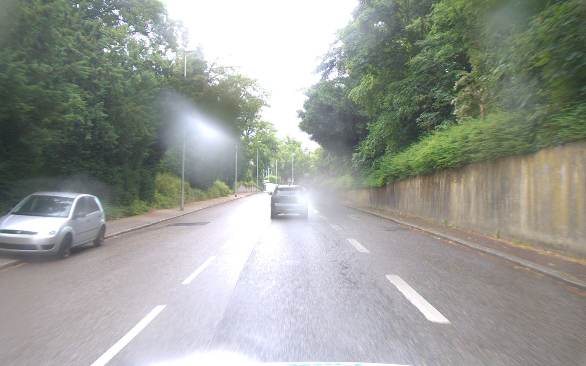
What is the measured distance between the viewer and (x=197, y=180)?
160ft

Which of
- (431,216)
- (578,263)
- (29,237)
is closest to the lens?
(578,263)

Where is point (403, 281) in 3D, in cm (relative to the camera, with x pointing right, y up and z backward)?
(173, -160, -813)

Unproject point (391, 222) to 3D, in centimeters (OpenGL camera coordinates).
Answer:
(430, -187, -2275)

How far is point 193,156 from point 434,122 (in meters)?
24.9

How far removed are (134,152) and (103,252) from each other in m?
11.5

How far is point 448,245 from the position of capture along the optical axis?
13731 millimetres

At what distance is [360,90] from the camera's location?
3097 cm

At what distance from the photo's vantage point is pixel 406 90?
24.2 meters

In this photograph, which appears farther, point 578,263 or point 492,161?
point 492,161

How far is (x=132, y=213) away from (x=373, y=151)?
16281mm

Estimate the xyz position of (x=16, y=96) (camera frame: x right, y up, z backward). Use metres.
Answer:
(-7.17, 2.03, -12.53)

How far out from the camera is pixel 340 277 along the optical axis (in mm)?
8700

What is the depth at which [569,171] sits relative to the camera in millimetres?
10663

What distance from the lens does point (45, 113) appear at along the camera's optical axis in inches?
569

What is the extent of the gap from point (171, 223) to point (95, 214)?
10.4 metres

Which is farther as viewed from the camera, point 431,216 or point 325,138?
point 325,138

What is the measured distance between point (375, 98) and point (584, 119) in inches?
912

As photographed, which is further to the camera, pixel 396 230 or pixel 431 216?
pixel 431 216

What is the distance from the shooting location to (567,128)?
10839 mm

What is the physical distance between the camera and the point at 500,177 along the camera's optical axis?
46.7 ft

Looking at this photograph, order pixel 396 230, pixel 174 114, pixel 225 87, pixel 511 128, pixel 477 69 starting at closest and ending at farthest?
pixel 511 128
pixel 477 69
pixel 396 230
pixel 174 114
pixel 225 87

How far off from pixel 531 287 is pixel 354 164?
1126 inches
